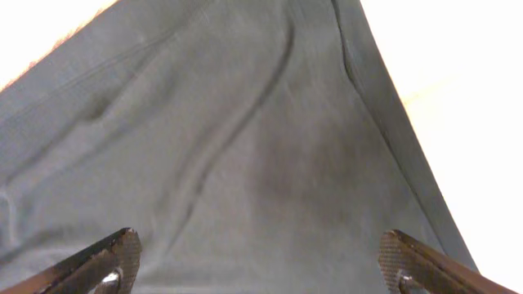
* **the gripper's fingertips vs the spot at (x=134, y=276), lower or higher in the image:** higher
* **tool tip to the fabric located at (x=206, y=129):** 122 mm
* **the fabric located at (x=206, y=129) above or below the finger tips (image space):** above
